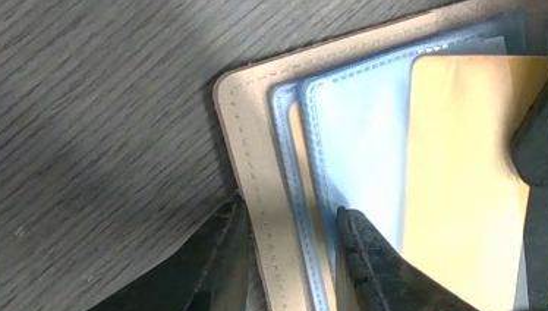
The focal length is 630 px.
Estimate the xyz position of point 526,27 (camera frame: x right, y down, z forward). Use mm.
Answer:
(66, -33, 162)

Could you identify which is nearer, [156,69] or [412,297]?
[412,297]

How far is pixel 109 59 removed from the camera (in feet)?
0.430

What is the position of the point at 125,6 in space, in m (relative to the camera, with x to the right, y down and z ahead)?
(-0.030, -0.030, 0.129)

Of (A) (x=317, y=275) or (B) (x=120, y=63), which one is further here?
(A) (x=317, y=275)

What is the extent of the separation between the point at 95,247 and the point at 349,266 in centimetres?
6.4

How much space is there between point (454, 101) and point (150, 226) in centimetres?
7.9

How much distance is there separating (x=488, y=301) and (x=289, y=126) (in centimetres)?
8.2

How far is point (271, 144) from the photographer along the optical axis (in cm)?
14.5

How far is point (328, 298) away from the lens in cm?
16.4

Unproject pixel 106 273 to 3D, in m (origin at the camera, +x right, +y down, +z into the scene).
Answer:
(-0.038, 0.027, 0.146)

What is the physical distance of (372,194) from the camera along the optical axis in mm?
156

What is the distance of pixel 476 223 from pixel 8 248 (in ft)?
0.379

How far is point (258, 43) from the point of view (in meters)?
0.142

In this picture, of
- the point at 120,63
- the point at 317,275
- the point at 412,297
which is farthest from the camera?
the point at 317,275

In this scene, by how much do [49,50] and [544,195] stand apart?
0.132m

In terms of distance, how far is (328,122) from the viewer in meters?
0.147

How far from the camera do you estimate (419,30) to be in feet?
0.501

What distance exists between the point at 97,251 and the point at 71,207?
0.040 feet

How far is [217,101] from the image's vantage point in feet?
0.461

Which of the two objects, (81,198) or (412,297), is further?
(81,198)

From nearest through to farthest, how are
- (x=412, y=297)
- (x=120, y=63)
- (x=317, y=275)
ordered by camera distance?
1. (x=412, y=297)
2. (x=120, y=63)
3. (x=317, y=275)

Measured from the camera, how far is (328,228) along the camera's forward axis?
0.155 m
